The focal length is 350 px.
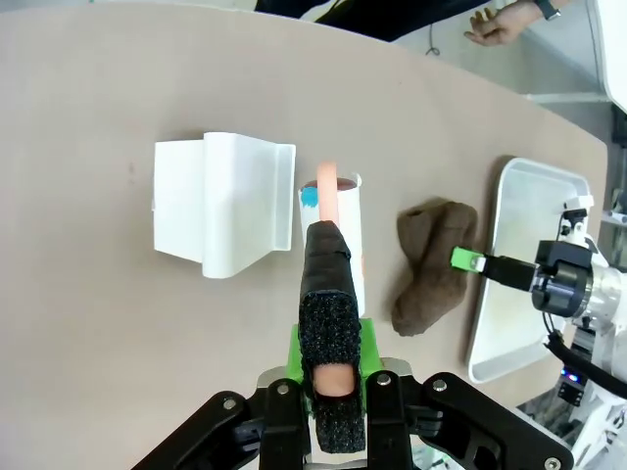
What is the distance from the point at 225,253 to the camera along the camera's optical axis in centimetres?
26.0

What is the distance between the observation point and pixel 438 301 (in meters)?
0.41

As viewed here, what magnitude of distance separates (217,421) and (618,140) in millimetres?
4011

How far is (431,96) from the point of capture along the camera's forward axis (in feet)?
1.32

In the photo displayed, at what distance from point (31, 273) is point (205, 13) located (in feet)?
1.04

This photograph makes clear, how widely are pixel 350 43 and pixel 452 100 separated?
0.523 ft

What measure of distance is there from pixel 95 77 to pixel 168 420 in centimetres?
38.8

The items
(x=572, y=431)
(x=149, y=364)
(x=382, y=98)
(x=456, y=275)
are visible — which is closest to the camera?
(x=149, y=364)

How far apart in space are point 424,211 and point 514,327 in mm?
342

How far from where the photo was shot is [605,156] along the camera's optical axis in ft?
2.03

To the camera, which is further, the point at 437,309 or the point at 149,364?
the point at 437,309

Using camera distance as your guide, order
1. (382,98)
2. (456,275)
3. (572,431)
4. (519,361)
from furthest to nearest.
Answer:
1. (572,431)
2. (519,361)
3. (456,275)
4. (382,98)

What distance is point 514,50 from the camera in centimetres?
159.8

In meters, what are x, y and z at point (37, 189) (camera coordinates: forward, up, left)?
(0.263, 0.062, 0.276)

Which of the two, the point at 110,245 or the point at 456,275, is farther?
the point at 456,275

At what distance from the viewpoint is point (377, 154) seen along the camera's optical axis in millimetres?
392

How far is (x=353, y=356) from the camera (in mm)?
113

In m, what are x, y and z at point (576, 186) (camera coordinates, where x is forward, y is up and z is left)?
(0.558, 0.131, -0.500)

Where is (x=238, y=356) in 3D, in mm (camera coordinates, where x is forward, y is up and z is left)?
(385, -118, 94)

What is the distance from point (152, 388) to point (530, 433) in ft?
1.28

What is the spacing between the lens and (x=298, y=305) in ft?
1.31

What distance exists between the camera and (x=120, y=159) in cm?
29.1

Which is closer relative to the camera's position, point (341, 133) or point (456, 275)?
point (341, 133)
